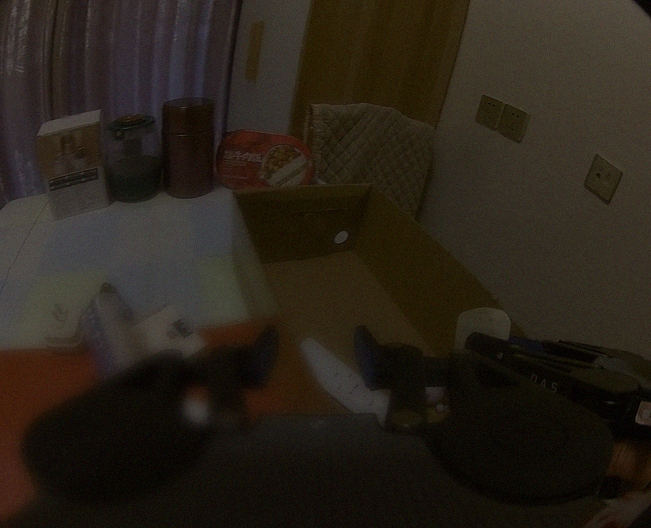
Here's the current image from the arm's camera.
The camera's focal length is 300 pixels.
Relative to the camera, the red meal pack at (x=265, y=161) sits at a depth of 60.8 centimetres.
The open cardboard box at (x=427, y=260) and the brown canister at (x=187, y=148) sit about 47.4 centimetres from each other.
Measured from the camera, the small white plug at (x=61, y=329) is 26.2 centimetres away.
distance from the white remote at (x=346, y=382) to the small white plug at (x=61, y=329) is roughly 34.7 centimetres
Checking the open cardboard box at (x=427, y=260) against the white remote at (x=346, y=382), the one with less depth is the white remote.
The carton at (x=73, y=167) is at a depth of 41.3 centimetres.
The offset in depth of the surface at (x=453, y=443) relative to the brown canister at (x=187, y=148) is -47.6 centimetres.
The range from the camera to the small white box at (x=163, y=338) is 32.6 centimetres.
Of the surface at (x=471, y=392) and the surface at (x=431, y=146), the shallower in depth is the surface at (x=471, y=392).
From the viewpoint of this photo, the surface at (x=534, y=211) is 65.3 centimetres away.
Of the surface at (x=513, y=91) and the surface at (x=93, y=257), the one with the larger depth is the surface at (x=513, y=91).
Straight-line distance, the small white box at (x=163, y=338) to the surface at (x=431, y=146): 85.4 centimetres.
